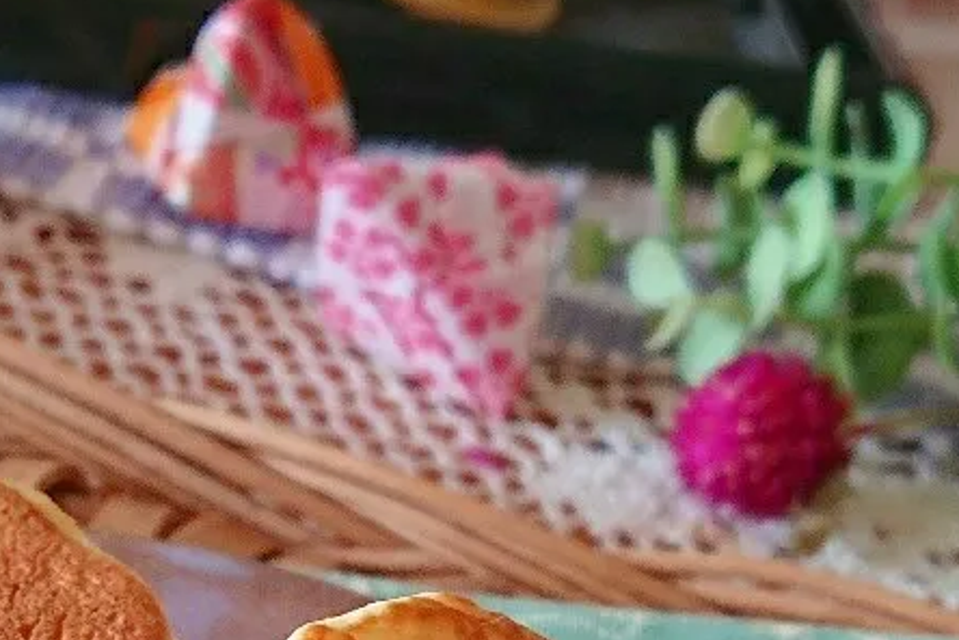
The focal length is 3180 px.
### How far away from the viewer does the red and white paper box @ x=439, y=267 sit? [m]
0.462 metres

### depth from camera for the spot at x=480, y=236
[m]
0.459 metres

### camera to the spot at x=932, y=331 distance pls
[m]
0.451 metres

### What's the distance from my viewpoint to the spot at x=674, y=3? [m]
0.558 metres

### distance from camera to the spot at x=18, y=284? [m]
0.489 metres

